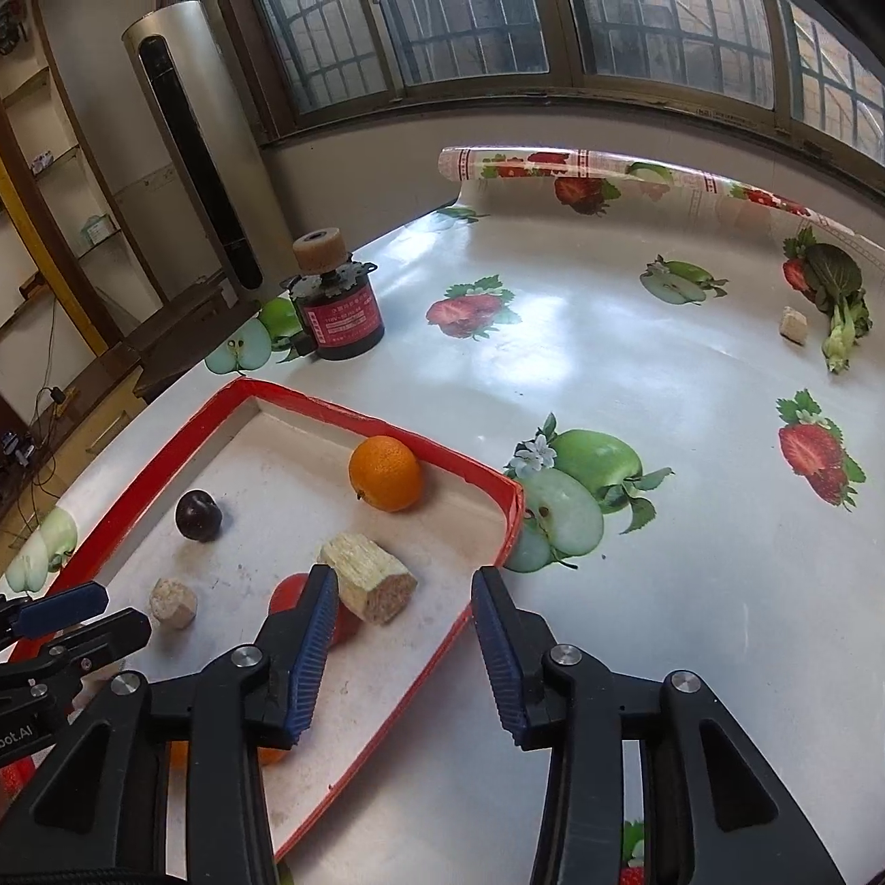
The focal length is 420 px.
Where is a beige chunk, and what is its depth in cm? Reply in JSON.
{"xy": [377, 585], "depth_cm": 15.3}
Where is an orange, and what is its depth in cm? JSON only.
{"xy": [384, 471], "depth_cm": 18.3}
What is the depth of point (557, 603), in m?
0.158
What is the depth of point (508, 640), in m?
0.085
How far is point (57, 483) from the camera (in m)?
1.237
